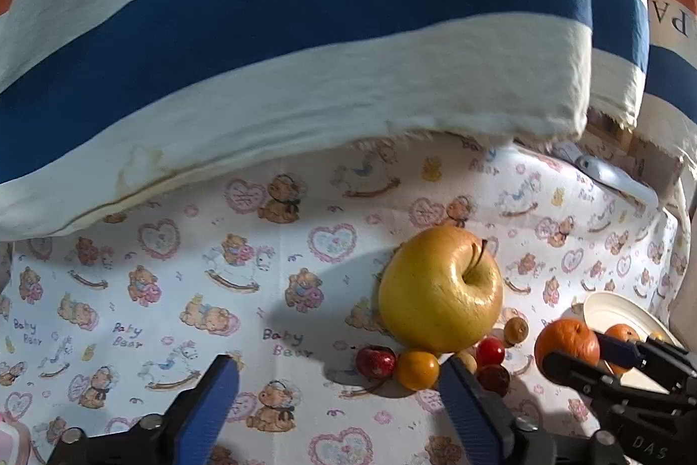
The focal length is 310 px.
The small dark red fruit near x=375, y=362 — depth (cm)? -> 19 cm
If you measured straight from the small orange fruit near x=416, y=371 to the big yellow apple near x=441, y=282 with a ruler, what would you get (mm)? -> 57 mm
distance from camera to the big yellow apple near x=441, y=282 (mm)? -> 177 mm
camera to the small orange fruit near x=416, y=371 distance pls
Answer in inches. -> 7 in
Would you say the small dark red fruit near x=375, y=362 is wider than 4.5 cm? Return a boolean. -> False
